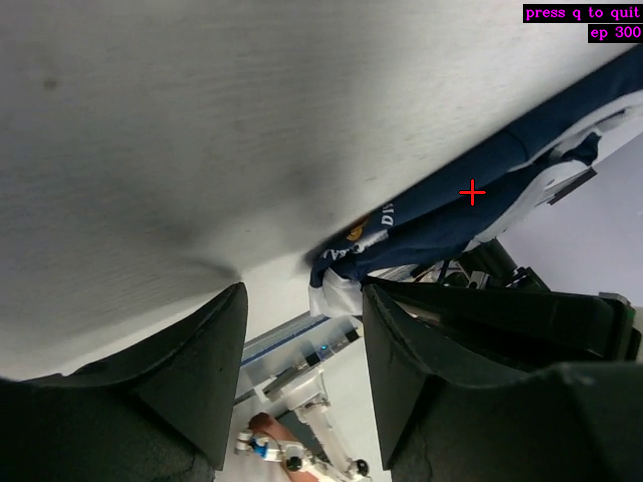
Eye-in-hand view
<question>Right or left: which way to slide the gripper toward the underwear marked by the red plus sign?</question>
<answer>right</answer>
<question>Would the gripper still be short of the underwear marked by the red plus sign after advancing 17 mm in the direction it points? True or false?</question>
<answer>true</answer>
